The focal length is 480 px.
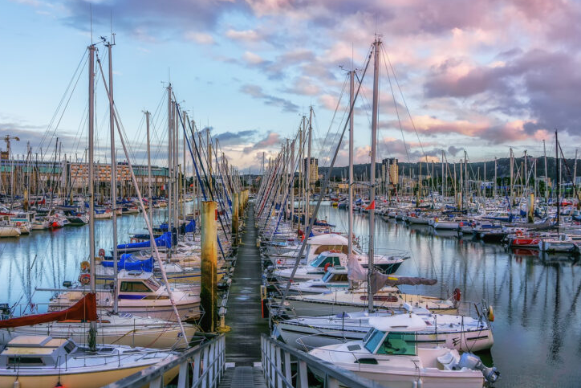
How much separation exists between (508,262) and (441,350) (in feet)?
104

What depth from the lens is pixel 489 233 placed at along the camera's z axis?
195ft

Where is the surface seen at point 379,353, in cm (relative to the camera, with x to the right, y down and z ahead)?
(265, 482, 1491)

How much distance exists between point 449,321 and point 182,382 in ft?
50.2

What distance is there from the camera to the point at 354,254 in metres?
26.8

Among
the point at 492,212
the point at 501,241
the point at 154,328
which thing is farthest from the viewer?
the point at 492,212

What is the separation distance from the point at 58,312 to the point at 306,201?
1052 inches

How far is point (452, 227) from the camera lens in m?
69.8

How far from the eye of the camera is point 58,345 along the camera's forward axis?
14.7m

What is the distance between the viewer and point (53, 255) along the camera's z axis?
143 feet

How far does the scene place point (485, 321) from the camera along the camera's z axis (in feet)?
63.4

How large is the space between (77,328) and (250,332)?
672cm

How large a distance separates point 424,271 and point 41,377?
3107 centimetres

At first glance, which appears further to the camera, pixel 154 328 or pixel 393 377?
pixel 154 328

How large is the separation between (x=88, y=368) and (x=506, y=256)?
140 ft

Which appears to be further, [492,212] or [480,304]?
[492,212]

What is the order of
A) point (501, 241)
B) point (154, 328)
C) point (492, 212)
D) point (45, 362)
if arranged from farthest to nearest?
point (492, 212), point (501, 241), point (154, 328), point (45, 362)

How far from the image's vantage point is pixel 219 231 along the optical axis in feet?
137

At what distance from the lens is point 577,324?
84.4 ft

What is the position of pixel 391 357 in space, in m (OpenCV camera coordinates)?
(3.01, 4.95, 14.89)

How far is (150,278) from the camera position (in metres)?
20.7

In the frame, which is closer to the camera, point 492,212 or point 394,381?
point 394,381

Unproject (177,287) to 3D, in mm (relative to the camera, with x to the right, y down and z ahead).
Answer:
(-5464, 4500, 22873)
